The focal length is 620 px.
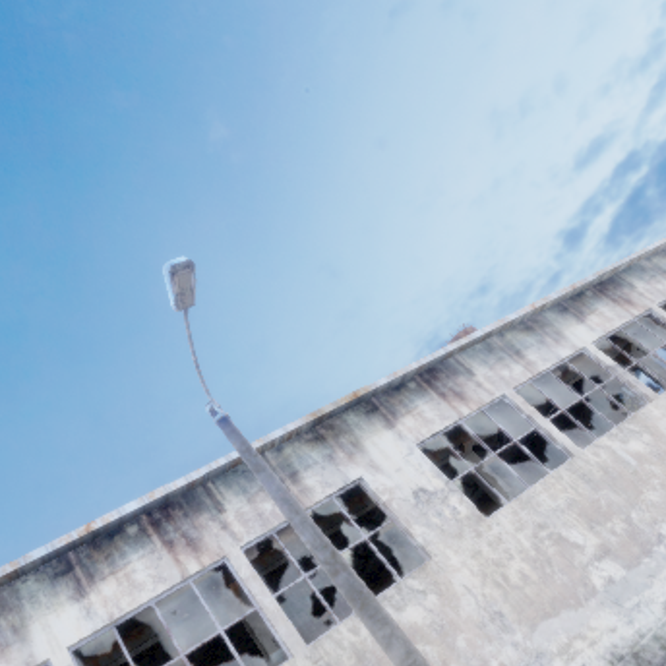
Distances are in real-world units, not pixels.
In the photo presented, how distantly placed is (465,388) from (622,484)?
485cm

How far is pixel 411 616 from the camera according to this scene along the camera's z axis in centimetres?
1334

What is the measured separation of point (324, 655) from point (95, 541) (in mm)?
5559

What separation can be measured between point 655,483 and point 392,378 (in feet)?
25.1

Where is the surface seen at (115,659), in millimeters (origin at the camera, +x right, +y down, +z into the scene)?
(-5296, 7958, 13945)

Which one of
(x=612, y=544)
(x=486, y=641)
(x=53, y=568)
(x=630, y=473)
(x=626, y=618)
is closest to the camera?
(x=53, y=568)

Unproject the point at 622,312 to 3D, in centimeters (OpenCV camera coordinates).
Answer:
(1007, -53, 2307)

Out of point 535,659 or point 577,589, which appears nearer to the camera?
point 535,659

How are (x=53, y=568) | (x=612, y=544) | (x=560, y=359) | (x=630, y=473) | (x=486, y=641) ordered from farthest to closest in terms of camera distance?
(x=560, y=359), (x=630, y=473), (x=612, y=544), (x=486, y=641), (x=53, y=568)

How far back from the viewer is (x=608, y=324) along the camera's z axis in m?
22.4

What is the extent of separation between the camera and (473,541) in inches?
593

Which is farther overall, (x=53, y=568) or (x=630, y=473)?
(x=630, y=473)

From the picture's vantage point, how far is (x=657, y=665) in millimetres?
13716

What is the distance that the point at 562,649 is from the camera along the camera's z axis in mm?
13518

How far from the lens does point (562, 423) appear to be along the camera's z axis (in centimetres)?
3424

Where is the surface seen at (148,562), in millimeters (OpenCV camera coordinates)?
(-4115, 5129, 12975)

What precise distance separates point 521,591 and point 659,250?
17.5 metres

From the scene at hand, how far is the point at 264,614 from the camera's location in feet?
42.0

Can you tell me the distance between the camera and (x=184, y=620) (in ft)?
49.5

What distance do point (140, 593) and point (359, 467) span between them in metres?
6.25

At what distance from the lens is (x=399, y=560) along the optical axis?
34155 millimetres

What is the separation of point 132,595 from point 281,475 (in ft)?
15.0

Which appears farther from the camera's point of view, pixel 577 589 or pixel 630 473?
pixel 630 473
